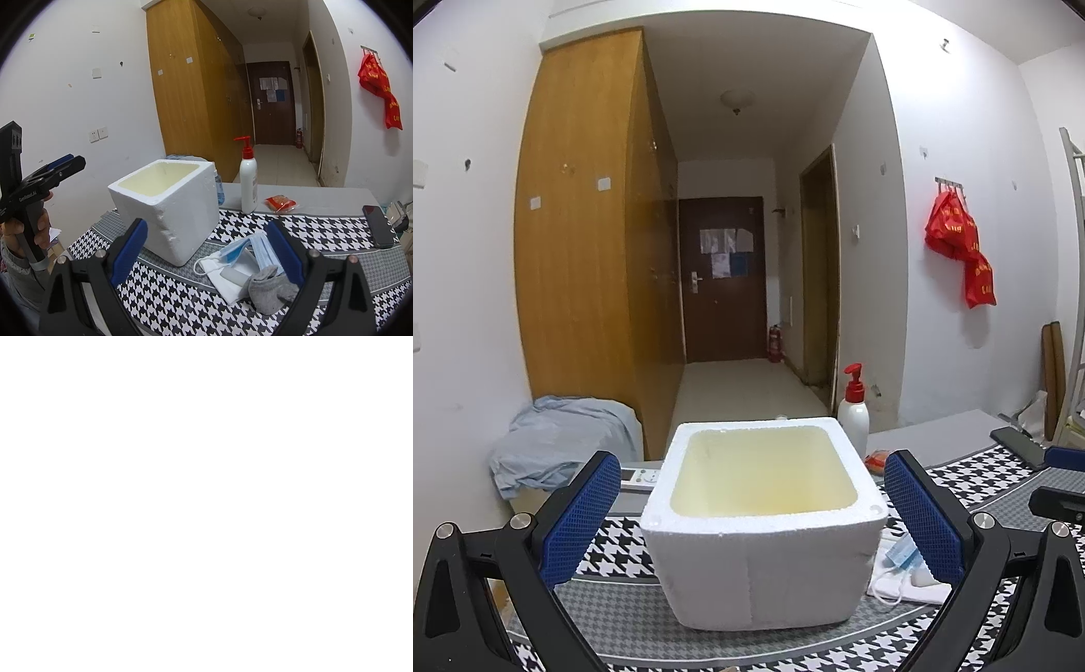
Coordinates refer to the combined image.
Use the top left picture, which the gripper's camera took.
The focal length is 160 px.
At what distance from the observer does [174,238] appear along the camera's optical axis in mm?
249

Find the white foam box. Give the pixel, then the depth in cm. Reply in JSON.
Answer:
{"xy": [181, 206], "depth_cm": 25.7}

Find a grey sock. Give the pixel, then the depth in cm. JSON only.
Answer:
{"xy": [271, 289], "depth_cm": 16.8}

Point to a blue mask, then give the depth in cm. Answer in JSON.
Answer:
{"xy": [260, 251], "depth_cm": 23.2}

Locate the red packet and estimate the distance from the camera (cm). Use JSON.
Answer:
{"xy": [280, 203], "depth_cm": 38.3}

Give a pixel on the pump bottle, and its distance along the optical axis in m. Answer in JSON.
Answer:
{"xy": [248, 181], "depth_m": 0.367}

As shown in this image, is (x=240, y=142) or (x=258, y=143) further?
(x=258, y=143)

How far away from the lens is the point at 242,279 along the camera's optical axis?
228 mm

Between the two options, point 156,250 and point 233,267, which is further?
point 156,250

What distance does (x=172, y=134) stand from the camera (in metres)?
1.632

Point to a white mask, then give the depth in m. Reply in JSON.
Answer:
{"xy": [219, 274], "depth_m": 0.249}

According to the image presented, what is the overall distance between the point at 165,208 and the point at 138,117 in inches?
55.59

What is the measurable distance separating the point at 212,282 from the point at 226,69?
2271 mm

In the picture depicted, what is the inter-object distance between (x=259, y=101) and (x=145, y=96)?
2817 millimetres

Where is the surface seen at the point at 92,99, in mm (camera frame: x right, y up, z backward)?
(-893, 592, -879)

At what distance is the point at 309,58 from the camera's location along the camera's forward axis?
1585mm

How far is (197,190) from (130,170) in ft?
4.054

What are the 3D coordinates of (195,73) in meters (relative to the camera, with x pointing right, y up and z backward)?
(-0.102, 0.933, -1.228)

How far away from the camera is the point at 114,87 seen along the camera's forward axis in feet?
3.413

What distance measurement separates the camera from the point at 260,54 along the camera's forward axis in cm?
270.3

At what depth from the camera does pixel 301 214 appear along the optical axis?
13.84 inches

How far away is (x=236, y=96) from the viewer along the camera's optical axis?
226.1cm

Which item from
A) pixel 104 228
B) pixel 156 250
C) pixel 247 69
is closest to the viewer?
pixel 156 250
